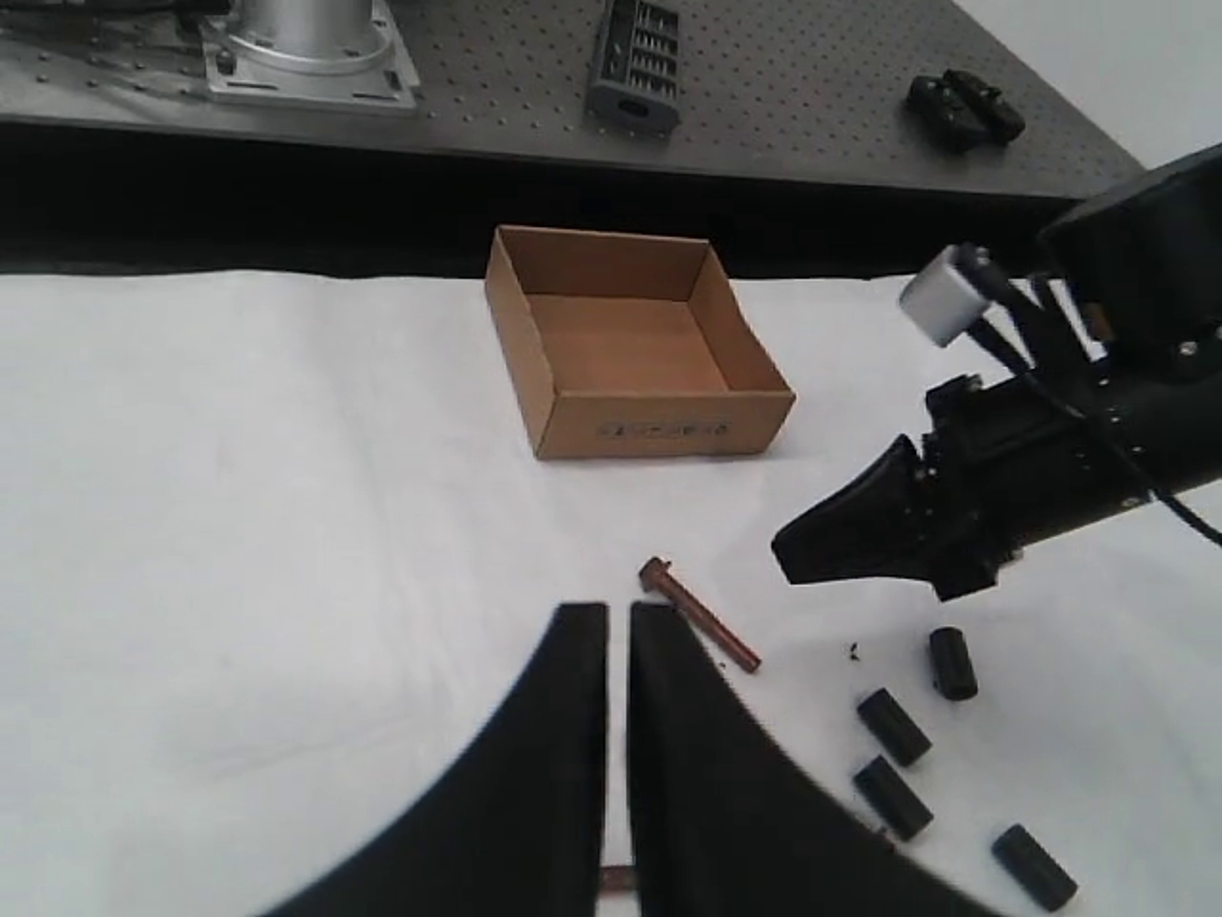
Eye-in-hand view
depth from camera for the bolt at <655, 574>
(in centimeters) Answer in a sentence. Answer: That's 47.6 centimetres.
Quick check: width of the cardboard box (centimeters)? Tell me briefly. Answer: About 15.5 centimetres across.
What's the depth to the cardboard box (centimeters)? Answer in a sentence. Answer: It's roughly 59.2 centimetres from the lens.
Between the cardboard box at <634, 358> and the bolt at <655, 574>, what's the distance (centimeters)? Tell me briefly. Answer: About 16.5 centimetres apart.
